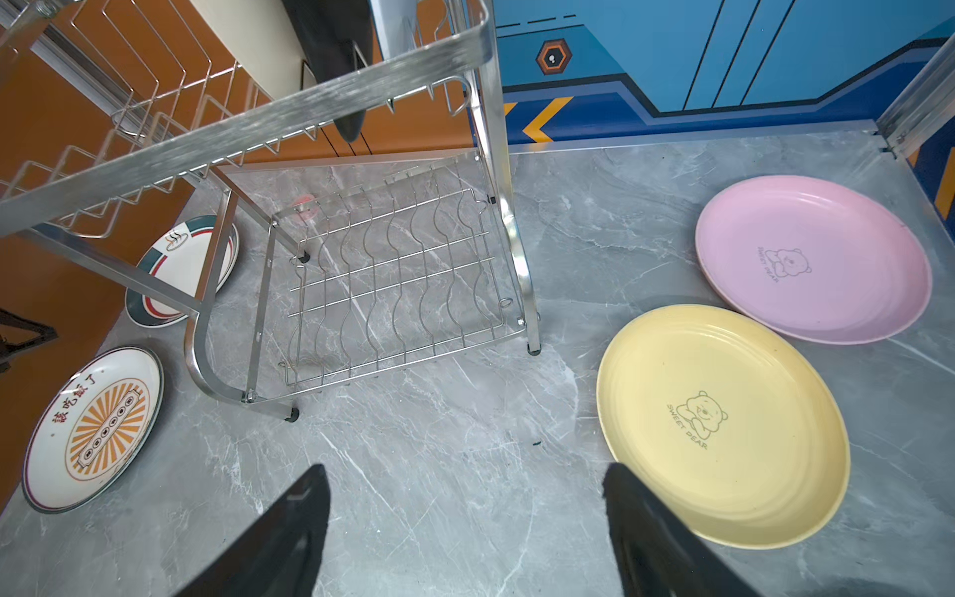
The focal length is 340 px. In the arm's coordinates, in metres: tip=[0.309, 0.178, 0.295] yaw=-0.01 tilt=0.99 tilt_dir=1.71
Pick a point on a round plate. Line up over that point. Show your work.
Round plate: pixel (721, 419)
Spot straight below the gripper: (525, 485)
Offset right in the image ≈ 0.194 m
Offset up in the image ≈ 0.051 m
Image right, in the arm's axes = (cos(yaw), sin(yaw)) = (cos(-0.01), sin(-0.01)) = (1.000, -0.010)
Image up, in the arm's axes = (-sin(yaw), cos(yaw)) = (0.010, 1.000)
Move = offset right × image right + offset up × image up = 0.194 × (1.000, -0.010) + 0.051 × (0.010, 1.000) = (0.195, 0.049) m
Goal = tip + move = (0.309, 0.178) + (0.195, 0.049) = (0.504, 0.227) m
Distance to move = √(0.195² + 0.049²) = 0.201 m
Lined up before the move (within 0.02 m)? 0.201 ≥ 0.02, so no
